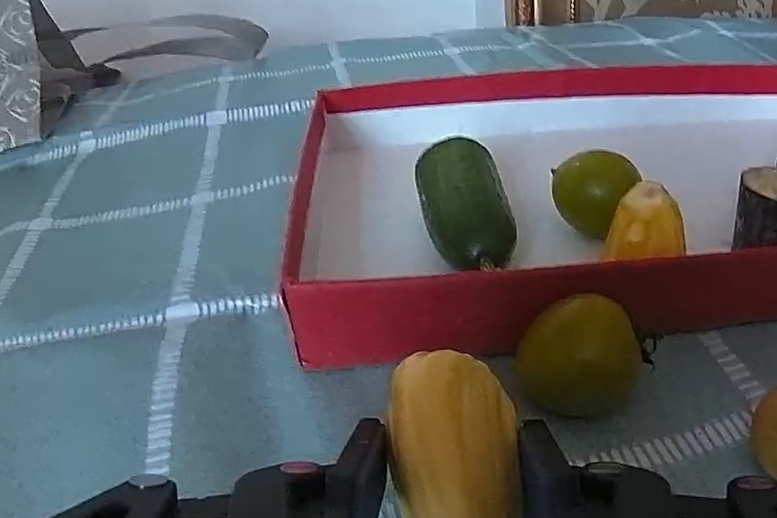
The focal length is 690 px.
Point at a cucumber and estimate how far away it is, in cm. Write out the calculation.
Pixel: (460, 188)
Edges: (424, 219), (505, 192)
Span in the image = √((505 − 424)² + (219 − 192)²) = 85 px
True span ≈ 3.2 cm
Distance from the camera = focal length × true span ÷ span in the image = 690 × 3.2 ÷ 85 = 26.0 cm
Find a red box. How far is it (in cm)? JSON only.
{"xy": [384, 300], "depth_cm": 20.0}
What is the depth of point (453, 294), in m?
0.20
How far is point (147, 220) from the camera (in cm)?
31.0
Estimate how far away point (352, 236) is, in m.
0.28
